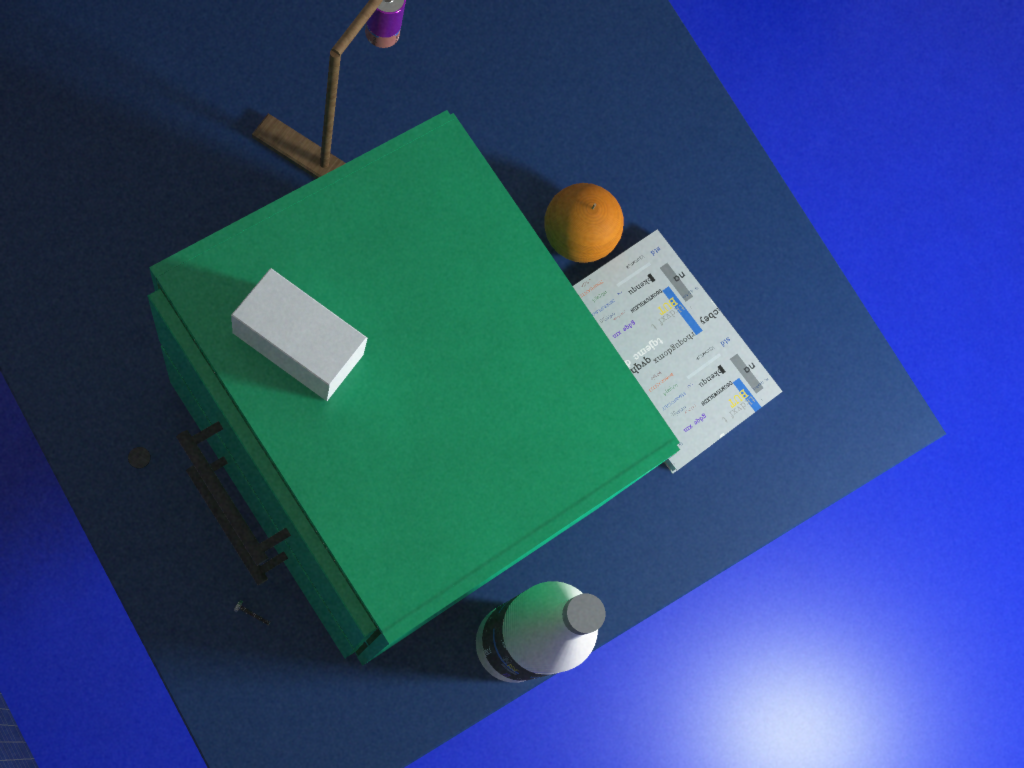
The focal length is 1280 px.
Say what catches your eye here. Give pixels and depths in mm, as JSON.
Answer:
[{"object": "coin", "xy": [139, 457], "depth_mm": 1241}, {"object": "bottle", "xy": [539, 632], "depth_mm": 1044}]

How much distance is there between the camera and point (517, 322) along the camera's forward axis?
1.050 metres

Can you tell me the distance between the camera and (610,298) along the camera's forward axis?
1.360 m

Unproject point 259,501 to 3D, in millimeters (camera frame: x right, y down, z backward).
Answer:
(-220, 103, -1121)

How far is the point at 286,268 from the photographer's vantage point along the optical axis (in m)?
1.027

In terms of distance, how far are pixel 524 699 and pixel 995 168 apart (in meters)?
1.247

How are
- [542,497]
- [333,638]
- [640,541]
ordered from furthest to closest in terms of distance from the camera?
[640,541], [333,638], [542,497]

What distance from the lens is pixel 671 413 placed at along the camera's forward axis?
133.7 centimetres

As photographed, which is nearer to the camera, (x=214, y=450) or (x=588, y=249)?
(x=214, y=450)

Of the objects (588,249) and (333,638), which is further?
(588,249)

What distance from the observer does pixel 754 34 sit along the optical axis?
2.246 m

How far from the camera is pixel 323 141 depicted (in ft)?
4.227

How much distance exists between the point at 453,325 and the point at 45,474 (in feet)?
3.340

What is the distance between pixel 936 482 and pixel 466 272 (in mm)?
1281

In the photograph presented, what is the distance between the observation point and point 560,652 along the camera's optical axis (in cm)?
104.7

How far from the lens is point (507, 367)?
1.038m

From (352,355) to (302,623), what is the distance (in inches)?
14.56

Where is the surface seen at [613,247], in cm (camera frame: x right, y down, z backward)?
(10.6, -14.3, -134.5)
